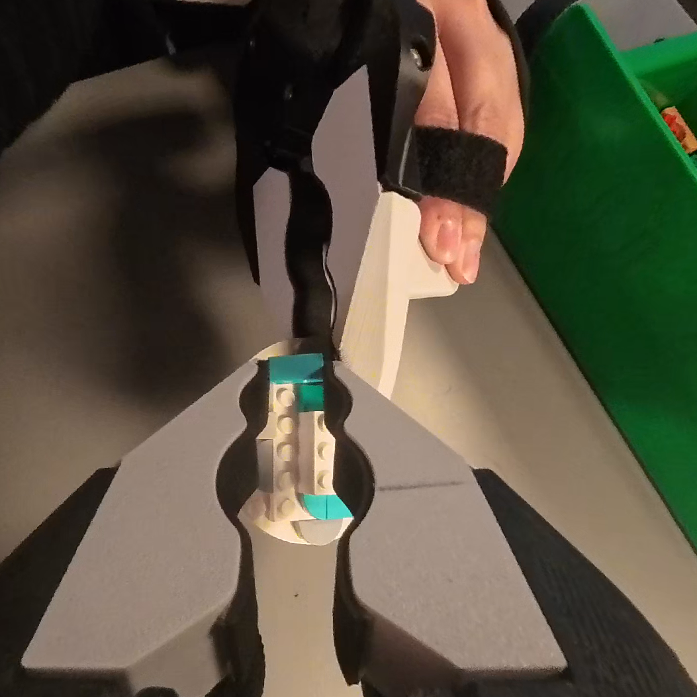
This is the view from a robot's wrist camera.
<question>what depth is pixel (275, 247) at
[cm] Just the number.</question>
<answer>19.3</answer>
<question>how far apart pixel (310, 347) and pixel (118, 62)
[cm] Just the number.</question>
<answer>21.7</answer>
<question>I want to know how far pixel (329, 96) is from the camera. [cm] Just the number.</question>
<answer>18.0</answer>
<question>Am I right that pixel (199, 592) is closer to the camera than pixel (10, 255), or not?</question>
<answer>yes</answer>
